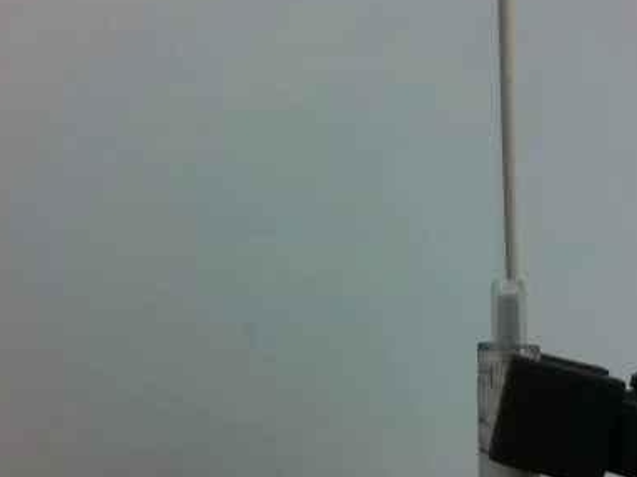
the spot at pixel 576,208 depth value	20 inches
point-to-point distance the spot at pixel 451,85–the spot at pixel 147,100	6 inches
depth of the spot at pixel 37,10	16 inches
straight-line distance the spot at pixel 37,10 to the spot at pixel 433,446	10 inches
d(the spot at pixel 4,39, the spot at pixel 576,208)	11 inches
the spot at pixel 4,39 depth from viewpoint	16 inches
